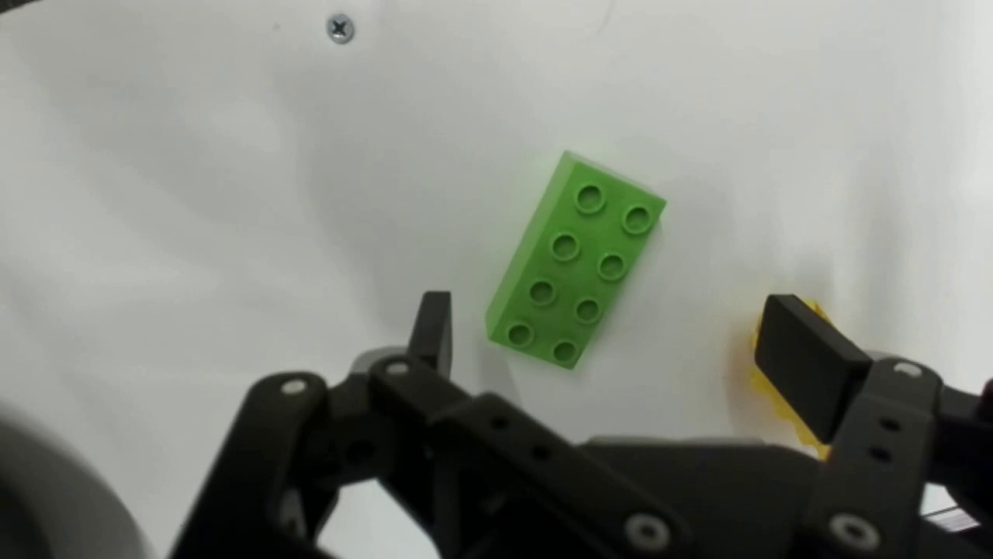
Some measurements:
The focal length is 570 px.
Query: Please check if the green brick's width goes beyond 7 centimetres. Answer yes or no.
Result: No.
Query: Can you tell how far the green brick is from the camera? Measure in centimetres. Roughly is fine. Write numbers in words.
Result: Eighteen centimetres.
Query: Actual length of the green brick, please. Measure in centimetres. Roughly is fine. Write numbers in words.
Result: Seven centimetres.
